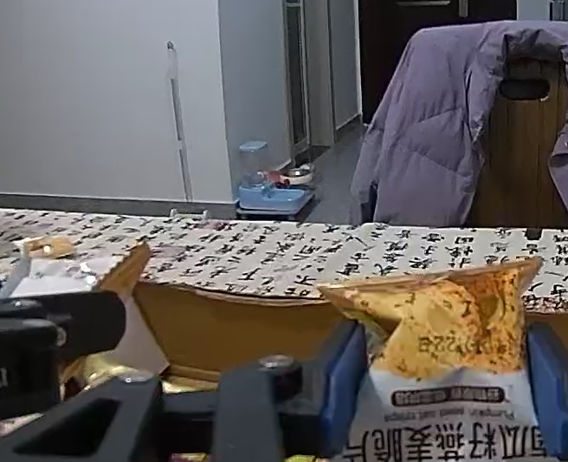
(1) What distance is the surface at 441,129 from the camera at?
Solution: Approximately 1116 mm.
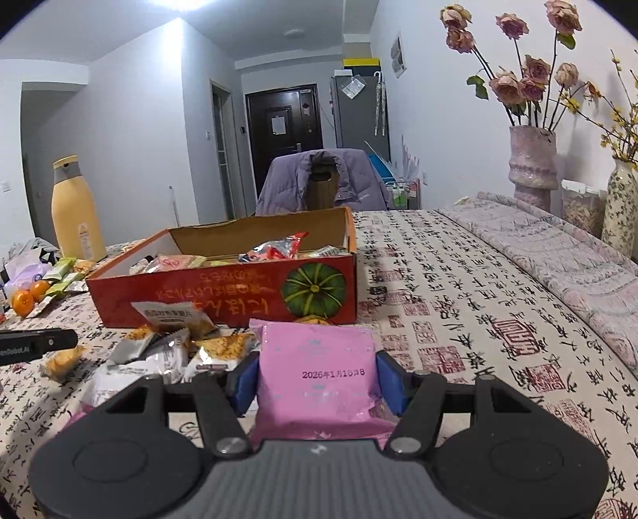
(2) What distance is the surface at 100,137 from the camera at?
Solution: Approximately 2277 mm.
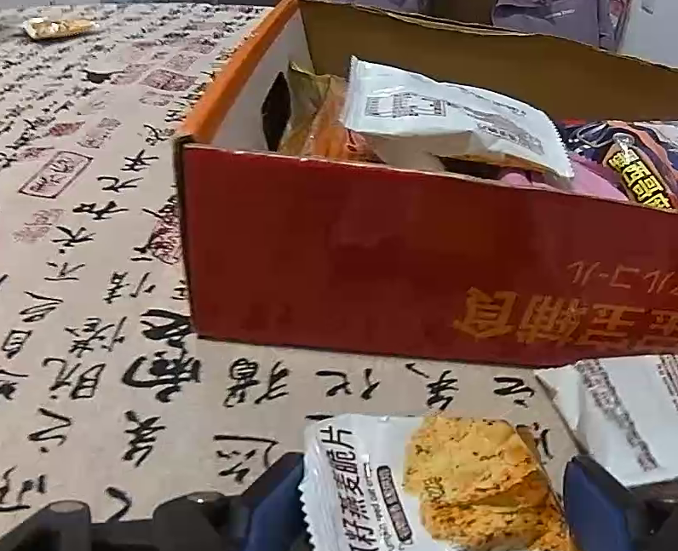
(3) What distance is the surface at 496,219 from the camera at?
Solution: Approximately 175 mm.
